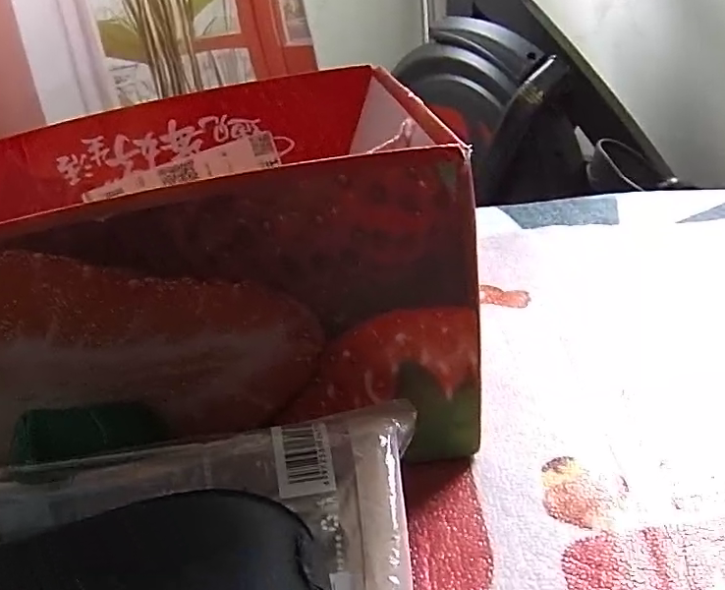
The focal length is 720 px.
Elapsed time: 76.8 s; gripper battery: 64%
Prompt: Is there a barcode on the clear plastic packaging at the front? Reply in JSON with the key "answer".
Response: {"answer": "yes"}

Prompt: Tell me the distance between the white printed tablecloth at 711,363 and pixel 207,202.
Response: Around 26.1 cm.

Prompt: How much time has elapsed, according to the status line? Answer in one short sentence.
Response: The elapsed time is 76.8 s.

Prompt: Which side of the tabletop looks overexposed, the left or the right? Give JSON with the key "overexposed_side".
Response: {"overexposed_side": "right"}

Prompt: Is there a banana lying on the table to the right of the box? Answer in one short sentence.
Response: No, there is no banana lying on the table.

